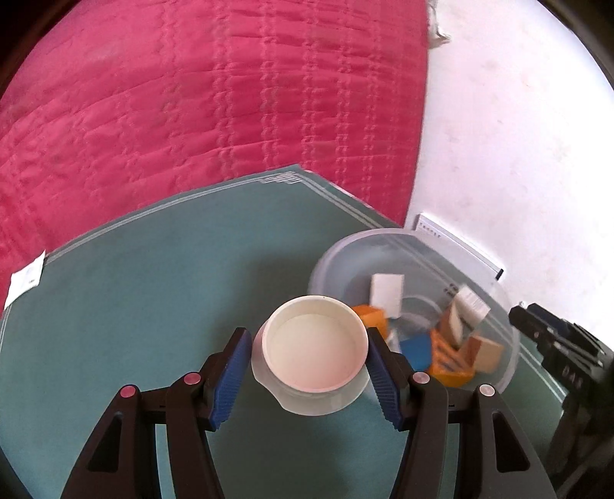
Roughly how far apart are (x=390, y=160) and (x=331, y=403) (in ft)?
2.457

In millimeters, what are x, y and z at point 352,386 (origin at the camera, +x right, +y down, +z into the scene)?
(21, 55, 101)

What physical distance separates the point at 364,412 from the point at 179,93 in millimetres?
540

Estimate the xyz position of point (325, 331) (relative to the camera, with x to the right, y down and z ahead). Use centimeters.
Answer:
(0.8, 2.9, 10.7)

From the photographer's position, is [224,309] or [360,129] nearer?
[224,309]

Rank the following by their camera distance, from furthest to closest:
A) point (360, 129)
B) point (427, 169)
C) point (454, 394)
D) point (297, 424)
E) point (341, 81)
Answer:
point (427, 169) → point (360, 129) → point (341, 81) → point (297, 424) → point (454, 394)

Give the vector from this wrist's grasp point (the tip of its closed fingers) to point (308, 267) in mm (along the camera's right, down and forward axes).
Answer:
(0, -36, 141)

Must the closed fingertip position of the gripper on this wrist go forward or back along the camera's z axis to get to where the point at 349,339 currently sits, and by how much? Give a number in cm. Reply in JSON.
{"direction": "back", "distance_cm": 2.5}

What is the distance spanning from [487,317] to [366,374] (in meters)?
0.215

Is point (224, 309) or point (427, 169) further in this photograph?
point (427, 169)

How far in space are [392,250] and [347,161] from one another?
0.415 metres

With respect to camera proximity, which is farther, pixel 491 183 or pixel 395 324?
pixel 491 183

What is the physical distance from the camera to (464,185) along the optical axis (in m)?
0.650

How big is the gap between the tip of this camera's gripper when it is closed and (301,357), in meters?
0.030

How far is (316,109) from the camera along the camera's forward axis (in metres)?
0.463

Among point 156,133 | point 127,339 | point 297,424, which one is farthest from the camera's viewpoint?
point 156,133

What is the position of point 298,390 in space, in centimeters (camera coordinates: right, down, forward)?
(-0.4, 5.0, 8.9)

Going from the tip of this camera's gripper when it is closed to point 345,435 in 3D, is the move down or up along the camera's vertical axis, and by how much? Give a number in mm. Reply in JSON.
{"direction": "down", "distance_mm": 85}

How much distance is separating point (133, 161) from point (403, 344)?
518mm

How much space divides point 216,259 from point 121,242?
7.75 inches

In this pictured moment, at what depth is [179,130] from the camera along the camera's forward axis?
0.350 metres

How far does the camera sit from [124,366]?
15.8 centimetres

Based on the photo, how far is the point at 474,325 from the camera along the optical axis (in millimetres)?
198

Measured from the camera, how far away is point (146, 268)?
25.8cm

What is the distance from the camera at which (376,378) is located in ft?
0.295

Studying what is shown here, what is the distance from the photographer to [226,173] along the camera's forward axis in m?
0.457

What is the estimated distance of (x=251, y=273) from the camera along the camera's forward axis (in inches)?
10.26
